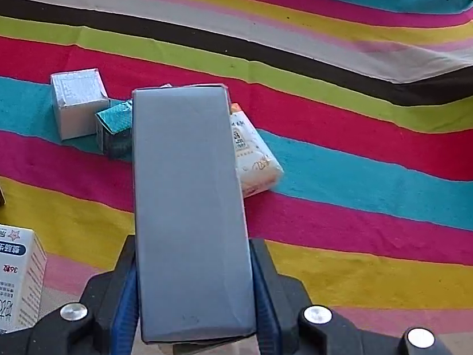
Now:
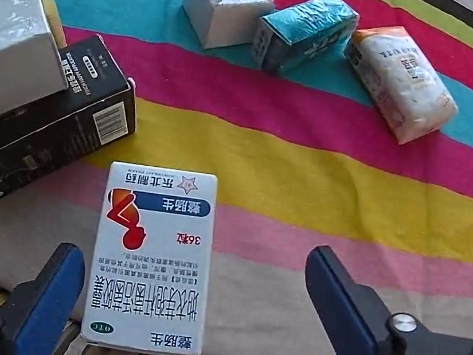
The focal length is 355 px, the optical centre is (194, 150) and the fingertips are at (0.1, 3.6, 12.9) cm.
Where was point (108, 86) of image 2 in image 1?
out of view
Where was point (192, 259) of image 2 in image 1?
[11, 281]
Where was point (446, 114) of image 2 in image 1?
[267, 176]
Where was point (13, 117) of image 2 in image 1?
out of view
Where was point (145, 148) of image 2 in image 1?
[9, 215]
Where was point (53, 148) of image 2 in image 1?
out of view
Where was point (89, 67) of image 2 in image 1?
out of view
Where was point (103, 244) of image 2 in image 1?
out of view
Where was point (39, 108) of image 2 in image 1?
out of view
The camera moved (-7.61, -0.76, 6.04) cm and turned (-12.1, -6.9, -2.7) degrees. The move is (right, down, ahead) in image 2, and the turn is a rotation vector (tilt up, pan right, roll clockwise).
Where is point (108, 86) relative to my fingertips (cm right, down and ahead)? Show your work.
Match in image 1: out of view, so can't triangulate
Depth by eye ≈ 14.7 cm
Right of the camera = (x − centre x) × depth ÷ focal length = (108 − 194) × 14.7 ÷ 355 = -3.6 cm
Down from the camera = (y − centre y) × depth ÷ focal length = (86 − 150) × 14.7 ÷ 355 = -2.7 cm
Offset = (right, down, depth) − fingertips = (-3.6, -2.7, 14.7) − (0.1, 3.6, 12.9) = (-3.7, -6.3, 1.8) cm
Between the fingers? no
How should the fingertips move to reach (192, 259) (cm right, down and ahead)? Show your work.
Match in image 1: (11, 281)
Lens distortion: too large to triangulate
Depth by eye ≈ 11.3 cm
Right of the camera = (x − centre x) × depth ÷ focal length = (192 − 194) × 11.3 ÷ 355 = -0.1 cm
Down from the camera = (y − centre y) × depth ÷ focal length = (259 − 150) × 11.3 ÷ 355 = 3.5 cm
Offset = (right, down, depth) − fingertips = (-0.1, 3.5, 11.3) − (0.1, 3.6, 12.9) = (-0.2, -0.1, -1.6) cm
Between the fingers? yes
